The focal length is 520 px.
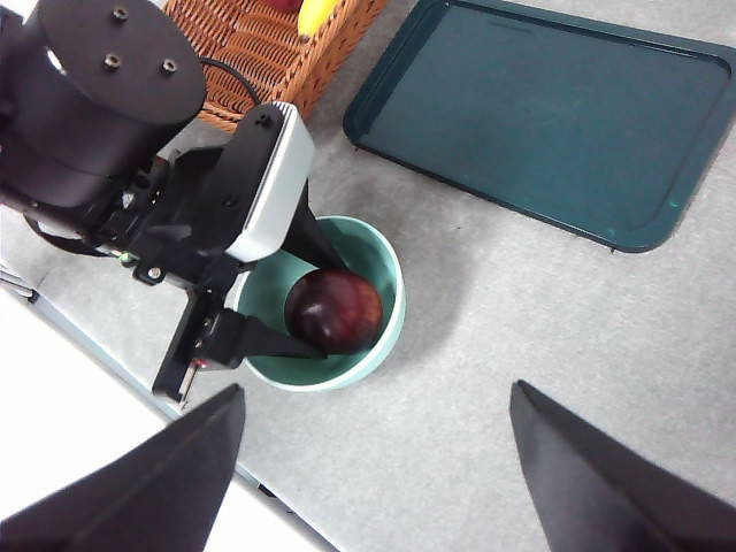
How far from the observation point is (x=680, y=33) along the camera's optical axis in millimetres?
377

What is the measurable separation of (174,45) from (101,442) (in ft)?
1.132

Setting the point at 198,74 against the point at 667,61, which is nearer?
the point at 198,74

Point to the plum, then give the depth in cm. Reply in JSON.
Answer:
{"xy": [335, 308], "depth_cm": 31.3}

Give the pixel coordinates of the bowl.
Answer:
[391, 270]

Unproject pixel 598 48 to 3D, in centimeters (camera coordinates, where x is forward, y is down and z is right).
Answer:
(39.1, -16.9, 16.6)

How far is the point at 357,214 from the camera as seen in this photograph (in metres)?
0.414

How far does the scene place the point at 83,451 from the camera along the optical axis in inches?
16.40

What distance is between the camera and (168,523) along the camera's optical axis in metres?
0.087

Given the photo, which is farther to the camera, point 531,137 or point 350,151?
point 350,151

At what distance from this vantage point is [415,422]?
341mm

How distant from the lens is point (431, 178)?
0.403 m

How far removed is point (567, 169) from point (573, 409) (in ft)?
0.540

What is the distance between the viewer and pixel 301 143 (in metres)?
0.241

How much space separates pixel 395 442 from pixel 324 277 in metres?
0.118

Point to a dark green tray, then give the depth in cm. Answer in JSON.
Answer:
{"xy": [552, 115], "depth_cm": 38.4}

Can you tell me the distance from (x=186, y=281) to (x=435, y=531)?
0.684 feet

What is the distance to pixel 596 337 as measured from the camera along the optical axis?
32.4cm

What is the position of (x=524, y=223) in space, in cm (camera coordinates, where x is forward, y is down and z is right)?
(36.6, -3.6, 10.4)
